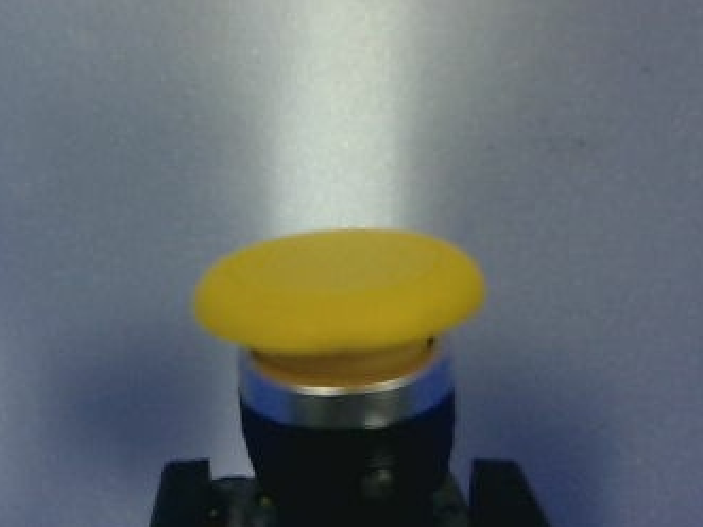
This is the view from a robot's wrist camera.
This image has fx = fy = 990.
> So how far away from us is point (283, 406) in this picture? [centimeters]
14.0
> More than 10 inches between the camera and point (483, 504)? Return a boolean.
false
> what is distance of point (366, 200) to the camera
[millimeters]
183
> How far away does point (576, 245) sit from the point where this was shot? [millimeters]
188
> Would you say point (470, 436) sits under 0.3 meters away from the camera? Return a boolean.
true
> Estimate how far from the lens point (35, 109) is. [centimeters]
17.3
